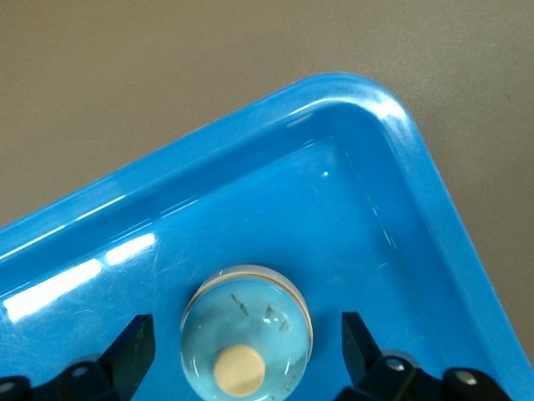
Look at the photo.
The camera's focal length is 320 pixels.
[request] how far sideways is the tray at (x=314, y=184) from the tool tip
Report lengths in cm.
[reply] right 3.4 cm
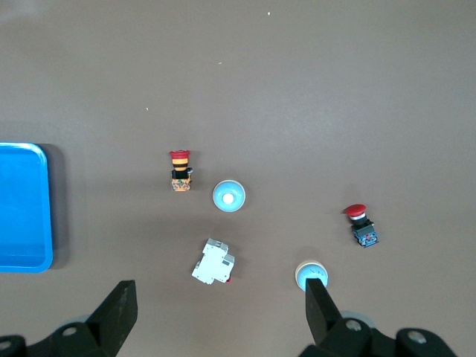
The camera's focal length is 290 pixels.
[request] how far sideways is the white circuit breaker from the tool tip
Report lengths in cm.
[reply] left 3.1 cm
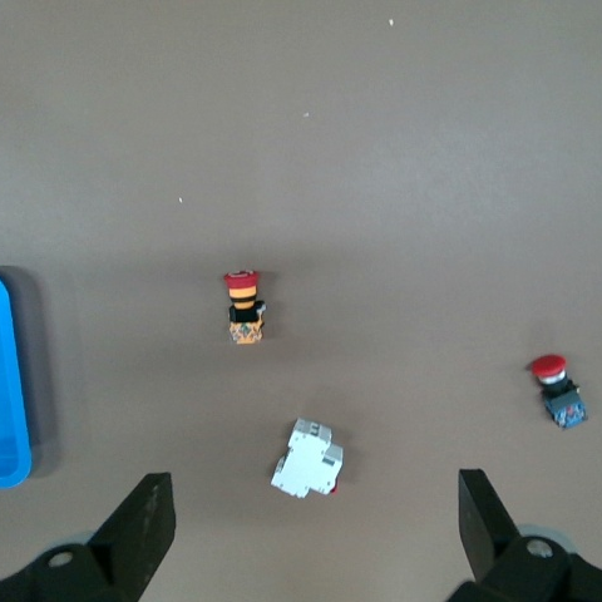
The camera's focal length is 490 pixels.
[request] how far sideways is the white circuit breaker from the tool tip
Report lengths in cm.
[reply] left 2.8 cm
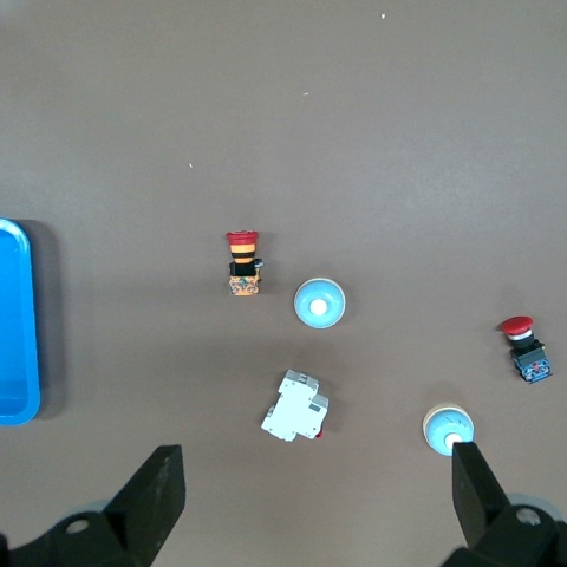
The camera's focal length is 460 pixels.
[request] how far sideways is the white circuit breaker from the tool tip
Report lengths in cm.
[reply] left 4.5 cm
